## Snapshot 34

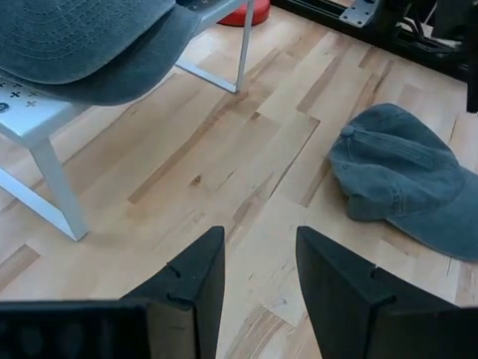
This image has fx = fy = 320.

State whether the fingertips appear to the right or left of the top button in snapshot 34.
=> Left.
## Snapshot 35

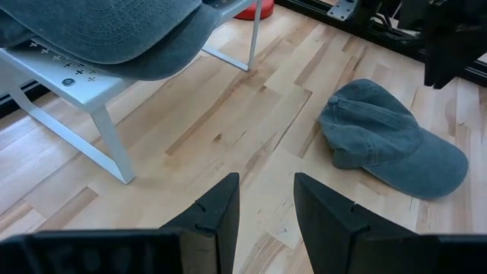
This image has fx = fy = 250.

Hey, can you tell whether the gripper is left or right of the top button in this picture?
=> Left.
